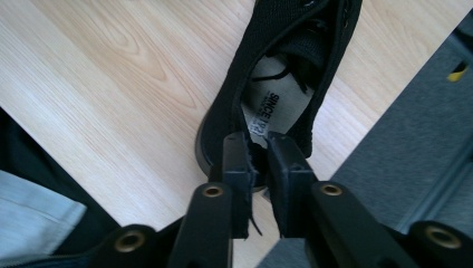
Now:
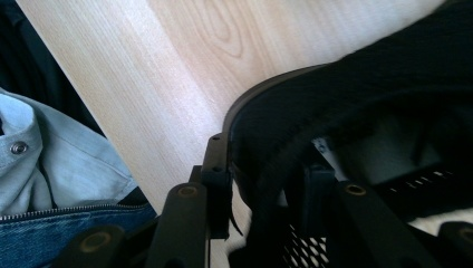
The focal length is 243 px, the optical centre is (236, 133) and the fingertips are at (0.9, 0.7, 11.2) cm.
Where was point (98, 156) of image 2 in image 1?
[26, 204]
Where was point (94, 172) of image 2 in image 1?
[20, 222]
